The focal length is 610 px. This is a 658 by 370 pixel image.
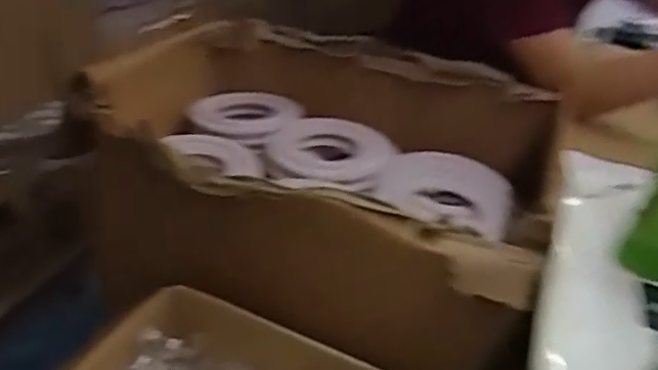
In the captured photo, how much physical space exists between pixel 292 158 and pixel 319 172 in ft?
0.36

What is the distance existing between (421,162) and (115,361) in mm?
552

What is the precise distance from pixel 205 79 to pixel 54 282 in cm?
67.4

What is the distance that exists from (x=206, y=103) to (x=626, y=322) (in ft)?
2.54

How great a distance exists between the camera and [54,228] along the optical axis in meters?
1.36

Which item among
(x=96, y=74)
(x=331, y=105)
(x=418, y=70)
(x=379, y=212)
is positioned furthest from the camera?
(x=331, y=105)

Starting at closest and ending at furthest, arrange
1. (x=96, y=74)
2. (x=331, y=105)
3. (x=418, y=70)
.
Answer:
(x=96, y=74), (x=418, y=70), (x=331, y=105)

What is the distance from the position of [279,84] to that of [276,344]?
566 mm

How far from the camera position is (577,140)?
3.146 ft

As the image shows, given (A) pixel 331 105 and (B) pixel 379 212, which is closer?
(B) pixel 379 212

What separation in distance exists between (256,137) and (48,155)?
510 millimetres

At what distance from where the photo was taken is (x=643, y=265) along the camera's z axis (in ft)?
2.25

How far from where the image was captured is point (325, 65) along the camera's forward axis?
1.05m

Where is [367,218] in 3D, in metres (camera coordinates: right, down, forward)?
(0.041, 0.037, 0.689)

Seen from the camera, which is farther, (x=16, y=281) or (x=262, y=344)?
(x=16, y=281)

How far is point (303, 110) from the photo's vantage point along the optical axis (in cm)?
115.3

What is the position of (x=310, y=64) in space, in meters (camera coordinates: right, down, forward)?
(-0.034, -0.211, 1.070)

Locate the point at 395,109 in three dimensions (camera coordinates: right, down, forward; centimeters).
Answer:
(11.2, -13.1, 107.9)

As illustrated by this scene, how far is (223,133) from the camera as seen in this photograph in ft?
3.26

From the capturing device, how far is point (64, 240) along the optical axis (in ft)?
4.53

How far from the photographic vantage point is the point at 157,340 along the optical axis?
2.290ft

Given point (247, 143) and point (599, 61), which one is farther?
point (247, 143)

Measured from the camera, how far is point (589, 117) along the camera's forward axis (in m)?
0.94
